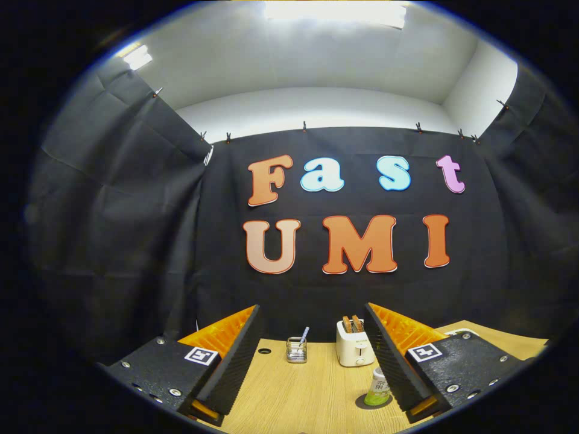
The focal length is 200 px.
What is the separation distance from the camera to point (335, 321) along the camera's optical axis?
2.468ft

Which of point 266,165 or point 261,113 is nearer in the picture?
point 266,165

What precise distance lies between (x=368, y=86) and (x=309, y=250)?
8.284 ft

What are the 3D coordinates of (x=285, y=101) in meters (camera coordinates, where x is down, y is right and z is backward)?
(-1.564, -0.092, -1.961)

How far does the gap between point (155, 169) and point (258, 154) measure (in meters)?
0.635

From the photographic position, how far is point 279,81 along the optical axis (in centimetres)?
196.4

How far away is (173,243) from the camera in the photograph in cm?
89.5

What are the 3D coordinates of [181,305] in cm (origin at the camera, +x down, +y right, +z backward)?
(49.2, -55.4, -78.4)

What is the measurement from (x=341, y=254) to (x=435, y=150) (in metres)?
0.972

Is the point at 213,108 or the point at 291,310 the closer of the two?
the point at 291,310

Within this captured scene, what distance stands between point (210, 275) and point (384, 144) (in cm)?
130.3

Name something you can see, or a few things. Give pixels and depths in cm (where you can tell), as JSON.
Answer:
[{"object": "dark round coaster", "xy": [360, 401]}, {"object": "white toaster", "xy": [354, 349], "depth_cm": 45.5}, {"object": "table", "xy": [308, 392]}, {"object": "small clear cup", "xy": [296, 350]}, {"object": "black cloth wall", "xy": [120, 240]}]

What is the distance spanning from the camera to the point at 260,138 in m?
1.244

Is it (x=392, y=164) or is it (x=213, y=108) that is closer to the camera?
(x=392, y=164)

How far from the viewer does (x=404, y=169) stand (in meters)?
0.924

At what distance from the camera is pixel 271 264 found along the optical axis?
2.968 ft

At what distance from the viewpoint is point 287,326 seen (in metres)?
0.797

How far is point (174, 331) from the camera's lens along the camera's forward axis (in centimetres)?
67.8
